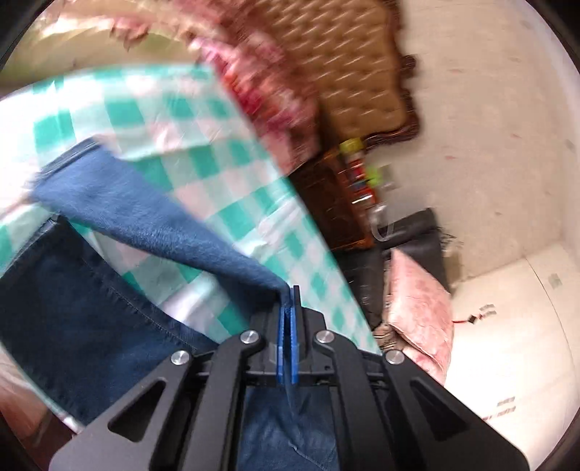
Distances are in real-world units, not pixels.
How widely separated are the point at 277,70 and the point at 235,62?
36.2 cm

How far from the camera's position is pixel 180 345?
0.192 m

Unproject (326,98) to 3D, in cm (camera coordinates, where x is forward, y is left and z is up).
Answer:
(111.3, -21.7, 82.5)

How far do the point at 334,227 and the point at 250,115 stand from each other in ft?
2.329

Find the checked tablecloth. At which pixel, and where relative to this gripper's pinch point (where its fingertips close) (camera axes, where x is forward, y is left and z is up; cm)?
(203,120), offset (20.2, 15.0, 24.3)

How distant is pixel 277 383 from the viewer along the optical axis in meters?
0.065

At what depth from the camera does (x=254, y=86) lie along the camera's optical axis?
58.1cm

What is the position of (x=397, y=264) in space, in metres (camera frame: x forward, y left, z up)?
(1.074, -0.568, -0.135)

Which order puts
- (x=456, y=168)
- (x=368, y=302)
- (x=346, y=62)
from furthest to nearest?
(x=456, y=168), (x=346, y=62), (x=368, y=302)

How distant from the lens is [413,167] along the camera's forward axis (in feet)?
4.006

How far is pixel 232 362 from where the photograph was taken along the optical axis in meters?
0.062

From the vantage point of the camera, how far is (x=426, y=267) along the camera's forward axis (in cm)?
113.0

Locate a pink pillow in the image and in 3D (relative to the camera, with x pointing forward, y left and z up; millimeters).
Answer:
(417, 308), at (850, -576, -313)

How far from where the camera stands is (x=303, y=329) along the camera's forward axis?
0.276 feet

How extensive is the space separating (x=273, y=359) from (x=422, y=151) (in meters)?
1.488

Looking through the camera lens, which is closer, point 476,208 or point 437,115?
point 437,115

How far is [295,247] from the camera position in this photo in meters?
0.457

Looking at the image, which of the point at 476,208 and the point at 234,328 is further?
the point at 476,208

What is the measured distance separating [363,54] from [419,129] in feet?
1.816

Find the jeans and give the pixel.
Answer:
[152, 221]
